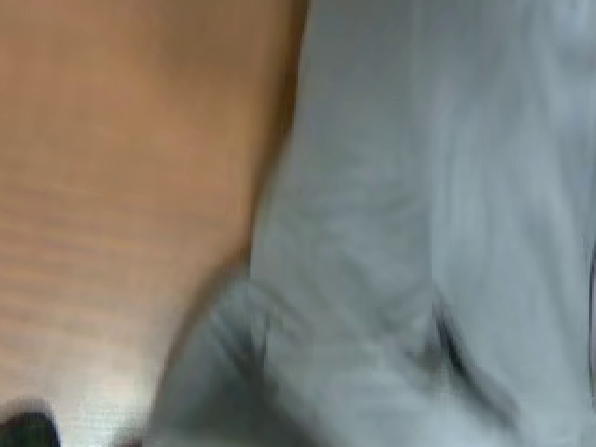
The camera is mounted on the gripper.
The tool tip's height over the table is 18.4 cm.
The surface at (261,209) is 0.0 cm above the table.
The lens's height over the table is 27.6 cm.
